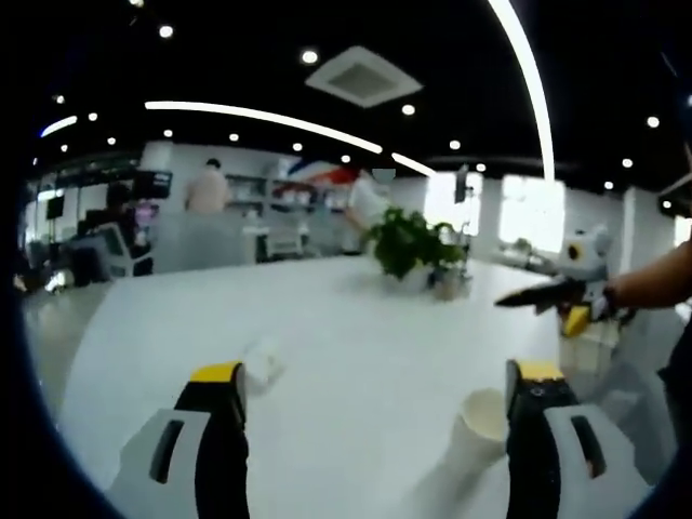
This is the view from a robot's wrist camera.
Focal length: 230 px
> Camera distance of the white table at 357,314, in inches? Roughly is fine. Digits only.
24
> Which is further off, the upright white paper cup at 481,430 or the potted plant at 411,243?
potted plant
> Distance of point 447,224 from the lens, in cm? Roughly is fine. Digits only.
80
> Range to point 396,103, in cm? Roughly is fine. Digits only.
294
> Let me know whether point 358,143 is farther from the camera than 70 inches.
Yes.
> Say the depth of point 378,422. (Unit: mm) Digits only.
257
